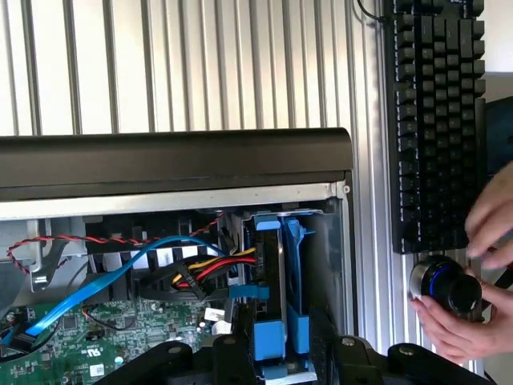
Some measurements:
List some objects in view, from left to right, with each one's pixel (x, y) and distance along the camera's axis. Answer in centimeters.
1. green circuit board: [81, 351]; 32.2 cm
2. black keyboard: [435, 66]; 37.5 cm

